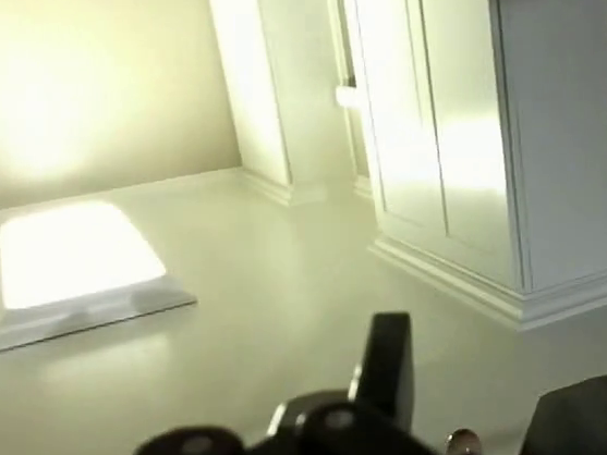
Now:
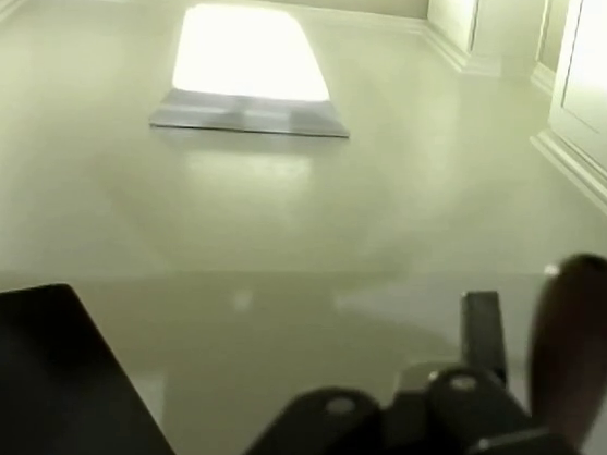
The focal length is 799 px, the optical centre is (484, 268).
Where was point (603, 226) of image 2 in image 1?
[451, 307]
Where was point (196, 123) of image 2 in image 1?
[40, 336]
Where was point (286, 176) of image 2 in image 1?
[144, 358]
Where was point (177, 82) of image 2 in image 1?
[8, 303]
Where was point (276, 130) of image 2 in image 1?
[122, 317]
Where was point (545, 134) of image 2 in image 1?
[379, 240]
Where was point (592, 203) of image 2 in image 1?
[438, 288]
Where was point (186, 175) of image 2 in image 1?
[44, 389]
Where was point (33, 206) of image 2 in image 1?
out of view
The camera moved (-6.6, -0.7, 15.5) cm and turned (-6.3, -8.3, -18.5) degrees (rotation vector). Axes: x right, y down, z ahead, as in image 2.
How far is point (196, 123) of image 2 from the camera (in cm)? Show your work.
Same point in image 1: (40, 336)
Lens distortion: small
Without the rotation = (40, 336) rotated by (6.3, 8.3, 18.5) degrees = (192, 130)
Parallax in y = 130 − 123 = 7 px, too small to triangulate
Estimated depth ≈ 225.5 cm
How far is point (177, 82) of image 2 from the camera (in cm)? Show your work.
Same point in image 1: (8, 303)
Lens distortion: small
Without the rotation = (8, 303) rotated by (6.3, 8.3, 18.5) degrees = (173, 91)
Parallax in y = 91 − 82 = 9 px, too small to triangulate
Estimated depth ≈ 236.6 cm
